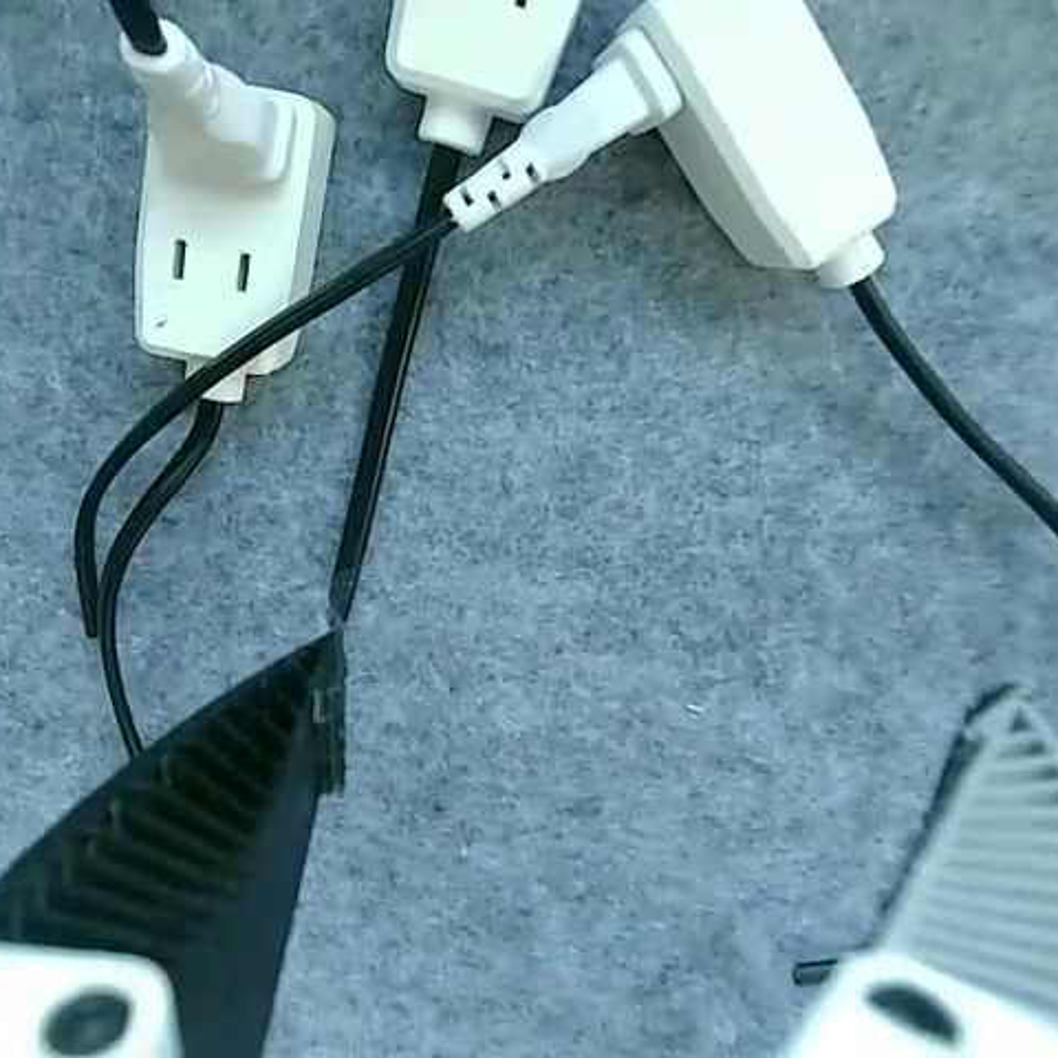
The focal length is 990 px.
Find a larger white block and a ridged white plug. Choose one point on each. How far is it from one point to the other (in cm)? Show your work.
Larger white block: pixel (761, 133), depth ≈ 14.4 cm
Ridged white plug: pixel (574, 133), depth ≈ 15.0 cm
Gap in the image plane ≈ 2.6 cm
Depth gap = 15.0 - 14.4 = 0.6 cm
Straight-line distance = √(gap in the image plane² + depth gap²) = √(2.6² + 0.6²) = 2.7 cm
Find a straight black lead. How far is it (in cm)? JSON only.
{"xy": [391, 375], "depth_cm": 18.6}
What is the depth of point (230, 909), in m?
0.090
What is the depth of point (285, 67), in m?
0.179
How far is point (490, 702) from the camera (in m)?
0.207
